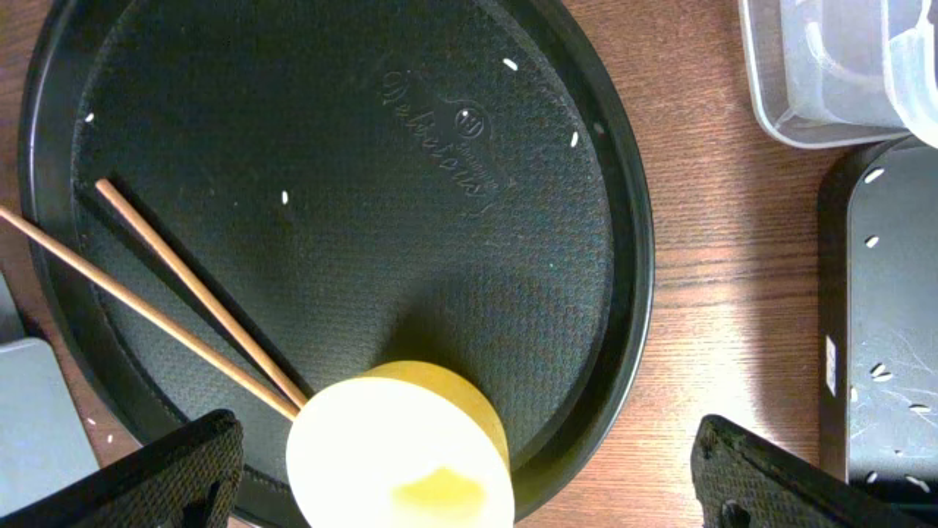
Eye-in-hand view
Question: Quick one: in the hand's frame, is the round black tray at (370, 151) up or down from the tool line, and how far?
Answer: up: 2.2 centimetres

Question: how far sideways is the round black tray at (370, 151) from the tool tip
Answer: left: 4.9 centimetres

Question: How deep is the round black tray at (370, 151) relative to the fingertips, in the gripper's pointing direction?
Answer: 17.1 centimetres

